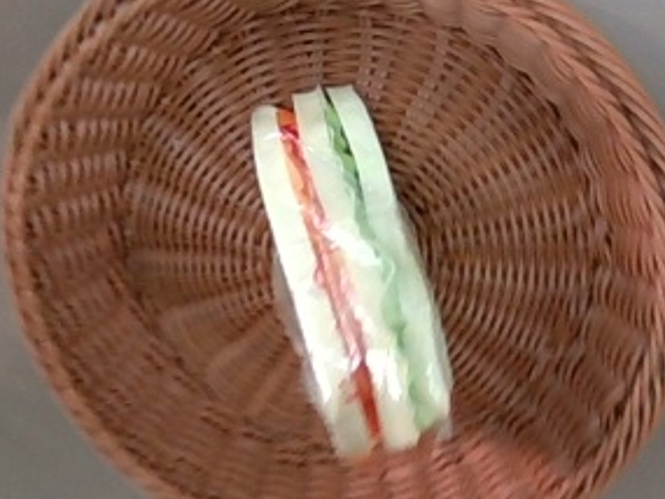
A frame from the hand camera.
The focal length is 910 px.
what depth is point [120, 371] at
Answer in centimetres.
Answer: 44.5
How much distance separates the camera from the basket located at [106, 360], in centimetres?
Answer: 44.1
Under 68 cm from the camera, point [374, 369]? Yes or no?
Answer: yes
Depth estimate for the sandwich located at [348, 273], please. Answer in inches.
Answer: 13.5
